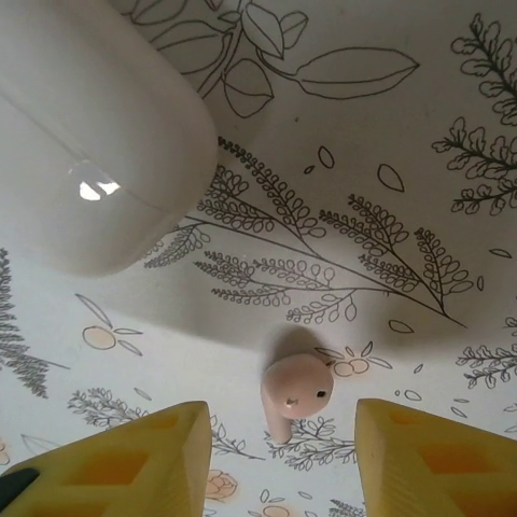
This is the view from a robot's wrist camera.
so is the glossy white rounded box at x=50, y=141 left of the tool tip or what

yep

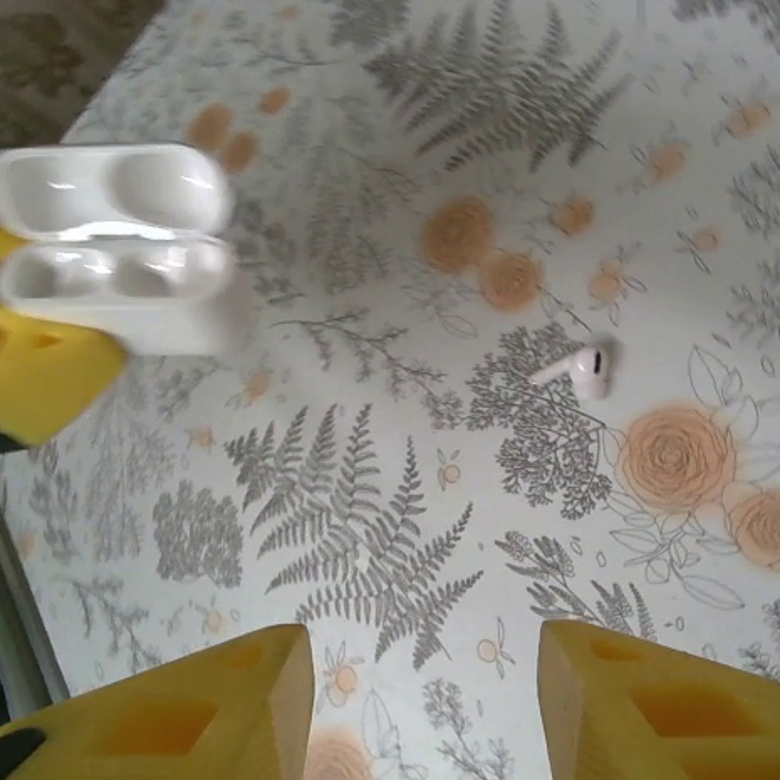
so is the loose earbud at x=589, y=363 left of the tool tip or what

nope

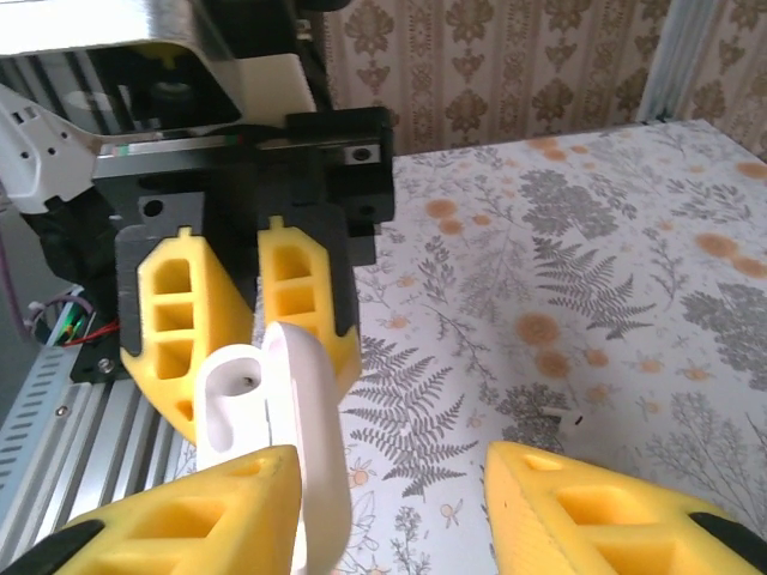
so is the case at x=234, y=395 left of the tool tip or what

yep

